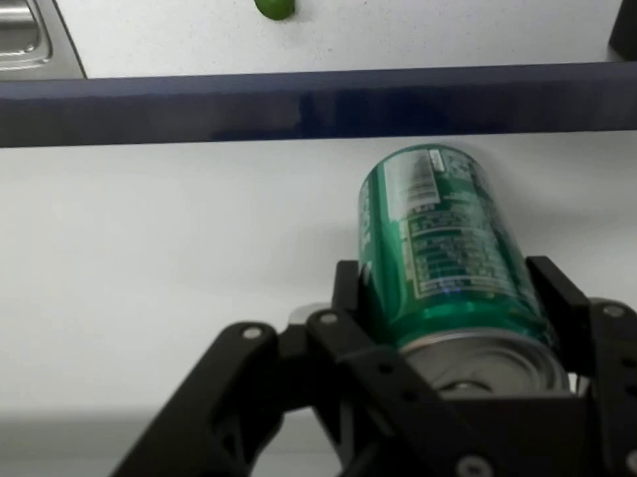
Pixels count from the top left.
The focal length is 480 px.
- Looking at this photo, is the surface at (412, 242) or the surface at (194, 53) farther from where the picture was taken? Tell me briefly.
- Looks like the surface at (194, 53).
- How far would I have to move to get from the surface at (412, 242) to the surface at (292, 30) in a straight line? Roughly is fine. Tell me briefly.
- About 0.77 m apart.
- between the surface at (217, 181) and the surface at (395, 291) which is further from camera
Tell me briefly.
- Looks like the surface at (217, 181).
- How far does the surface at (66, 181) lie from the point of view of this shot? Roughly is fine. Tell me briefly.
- Approximately 0.24 m.
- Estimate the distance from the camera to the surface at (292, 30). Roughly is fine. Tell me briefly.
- Roughly 0.82 m from the viewpoint.
